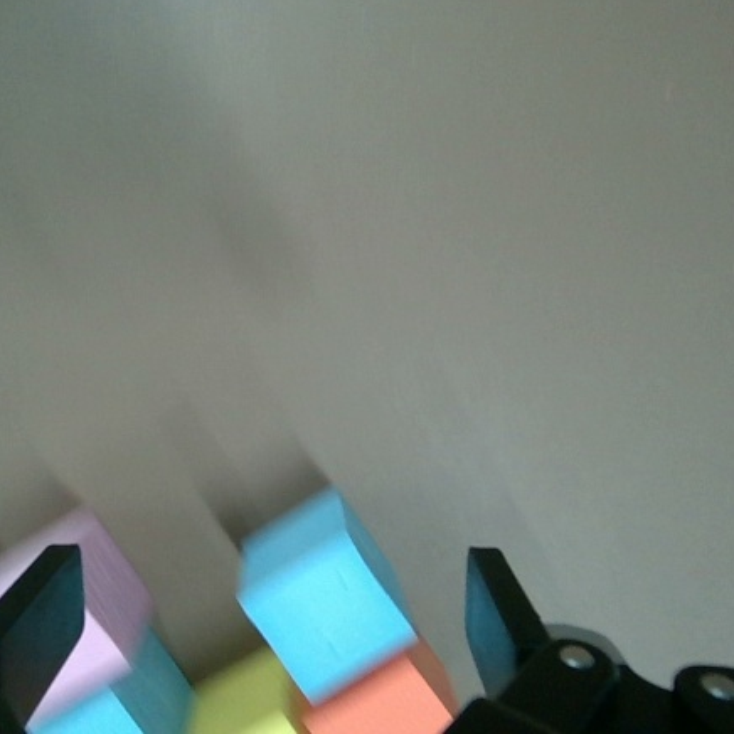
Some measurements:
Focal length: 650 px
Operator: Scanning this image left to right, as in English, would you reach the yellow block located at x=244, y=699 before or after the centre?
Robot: before
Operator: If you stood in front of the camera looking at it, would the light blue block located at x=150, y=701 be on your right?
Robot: yes
